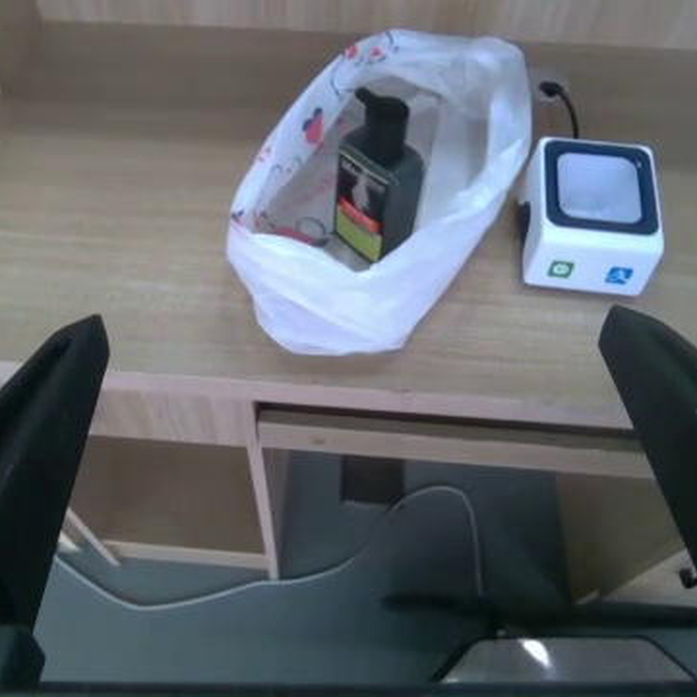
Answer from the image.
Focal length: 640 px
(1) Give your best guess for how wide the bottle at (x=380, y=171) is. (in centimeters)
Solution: 6.1 cm.
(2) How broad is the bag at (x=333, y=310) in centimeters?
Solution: 16.5 cm.
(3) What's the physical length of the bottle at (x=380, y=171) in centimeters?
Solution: 12.3 cm.
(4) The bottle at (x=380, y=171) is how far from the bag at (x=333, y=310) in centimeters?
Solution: 10.7 cm.
